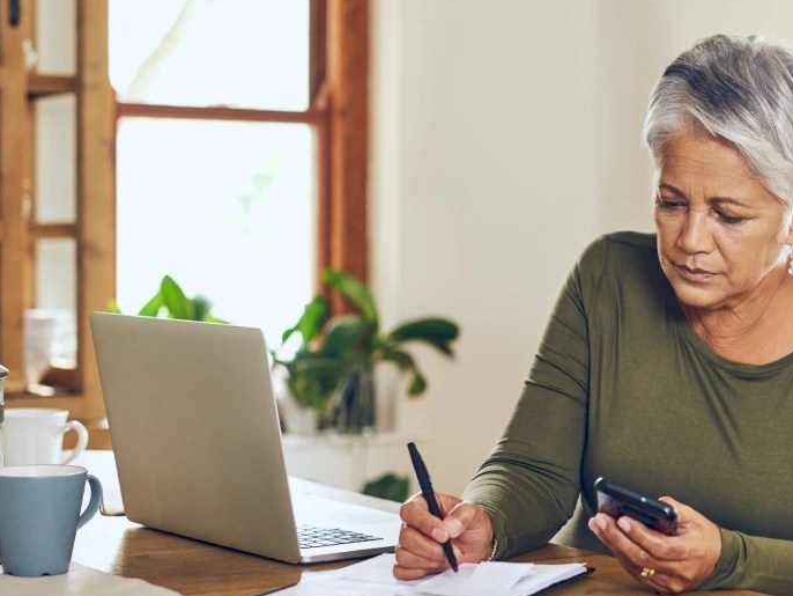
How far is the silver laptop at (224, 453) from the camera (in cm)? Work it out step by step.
Edge pixels: (122, 511), (396, 513)
Actual size ≈ 31.4 cm
Apparent size = √((396 − 122)² + (513 − 511)²) = 274 px
Focal length ≈ 1440 px
Depth = focal length × actual size ÷ apparent size = 1440 × 31.4 ÷ 274 = 165.0 cm
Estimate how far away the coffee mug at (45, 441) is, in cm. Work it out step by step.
Edge pixels: (1, 437), (88, 437)
Actual size ≈ 11.1 cm
Apparent size = 88 − 1 = 87 px
Depth = focal length × actual size ÷ apparent size = 1440 × 11.1 ÷ 87 = 183.7 cm
